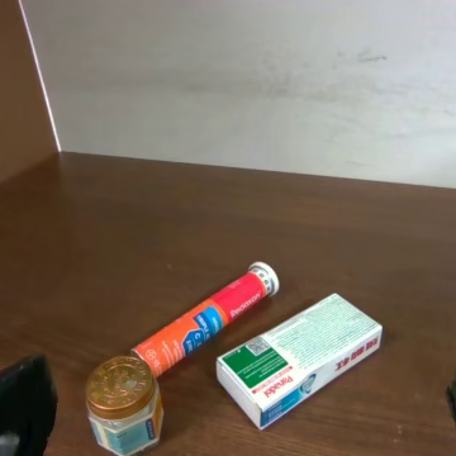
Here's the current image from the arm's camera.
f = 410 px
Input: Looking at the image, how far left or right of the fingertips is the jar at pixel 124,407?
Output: Estimate: 73mm left.
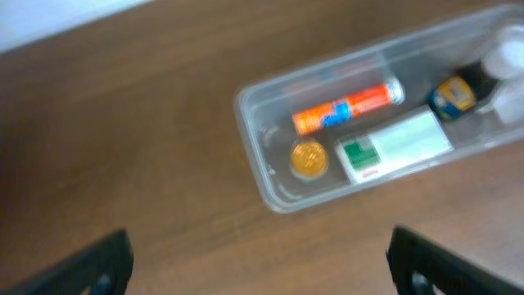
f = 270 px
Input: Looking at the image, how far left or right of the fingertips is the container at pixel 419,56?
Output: Estimate: 192mm right.
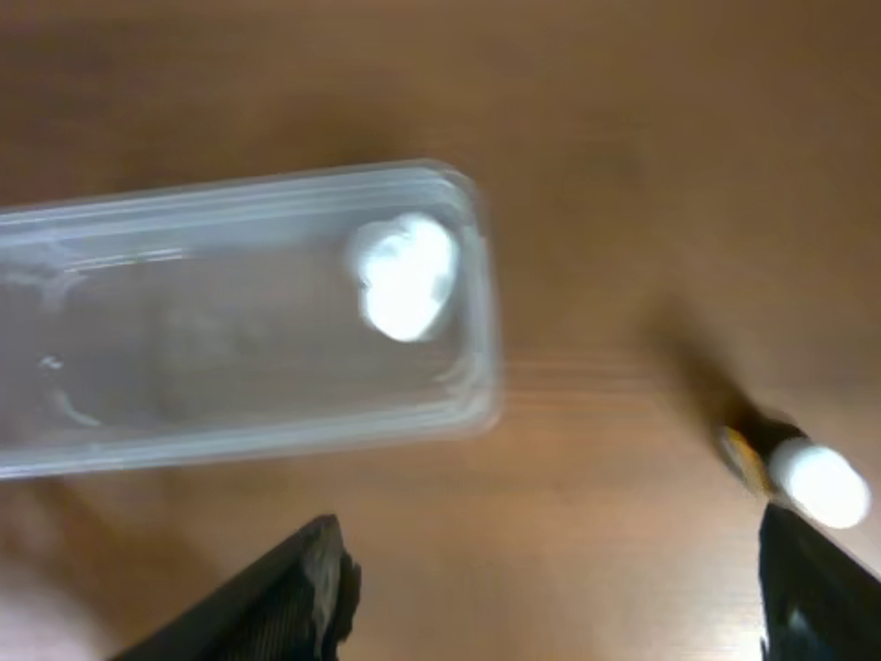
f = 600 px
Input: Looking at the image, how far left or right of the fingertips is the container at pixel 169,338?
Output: Estimate: 244mm left.
